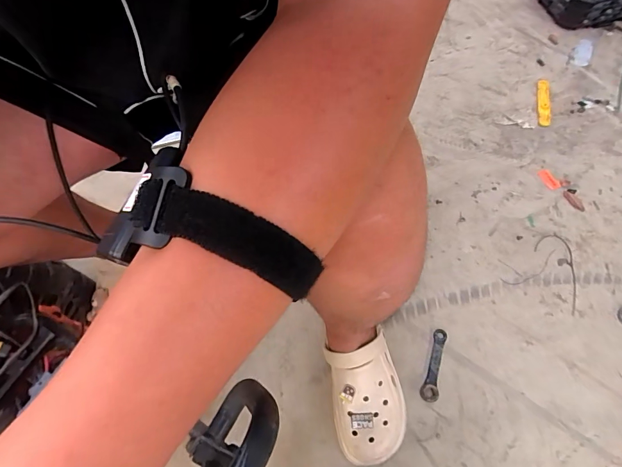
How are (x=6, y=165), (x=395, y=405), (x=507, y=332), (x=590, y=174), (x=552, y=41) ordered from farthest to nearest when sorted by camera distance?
(x=552, y=41) > (x=590, y=174) > (x=507, y=332) > (x=395, y=405) > (x=6, y=165)

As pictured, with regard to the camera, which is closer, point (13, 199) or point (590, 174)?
point (13, 199)

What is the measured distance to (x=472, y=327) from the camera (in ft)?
2.268

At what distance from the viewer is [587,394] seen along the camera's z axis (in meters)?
0.628

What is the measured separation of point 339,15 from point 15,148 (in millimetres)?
362

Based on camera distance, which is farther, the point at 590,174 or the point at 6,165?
the point at 590,174

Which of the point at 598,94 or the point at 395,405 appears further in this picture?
the point at 598,94

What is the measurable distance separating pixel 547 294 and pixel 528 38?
27.46 inches

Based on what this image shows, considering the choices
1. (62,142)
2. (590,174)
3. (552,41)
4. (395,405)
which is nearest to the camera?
(62,142)

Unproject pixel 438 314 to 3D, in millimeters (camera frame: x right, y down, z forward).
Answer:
(244, 152, 704)

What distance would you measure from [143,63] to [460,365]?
664mm

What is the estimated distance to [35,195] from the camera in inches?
14.99

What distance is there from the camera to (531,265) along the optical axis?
726 mm

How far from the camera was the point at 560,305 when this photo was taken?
69.7cm

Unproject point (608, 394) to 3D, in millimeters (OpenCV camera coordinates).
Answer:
(504, 270, 628)

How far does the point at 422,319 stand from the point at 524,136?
50.9 centimetres

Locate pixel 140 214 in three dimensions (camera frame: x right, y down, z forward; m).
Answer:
(-0.074, -0.009, 0.160)

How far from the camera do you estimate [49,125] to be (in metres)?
0.368

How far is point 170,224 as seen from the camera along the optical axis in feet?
0.488

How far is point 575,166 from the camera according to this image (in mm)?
828

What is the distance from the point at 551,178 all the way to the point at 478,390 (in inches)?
18.78

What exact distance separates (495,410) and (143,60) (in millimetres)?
715

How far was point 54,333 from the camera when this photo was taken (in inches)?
17.85
